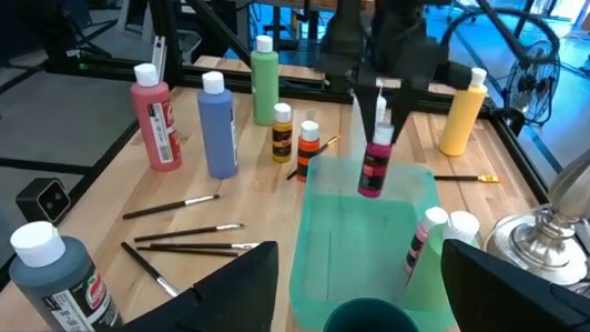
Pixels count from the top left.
Hey, is the small paint bottle at column 378, row 149 within 0.7 m of your fingertips right now? Answer yes or no. yes
The purple bottle at column 214, row 96: how far in front of the fingers, along the direction the hand points? 0.413 m
Compute the distance between the fingertips and the translucent green tray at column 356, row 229. 0.421 m
What lateral correction lines the TCP up with the purple bottle at column 214, row 96? left 0.175 m
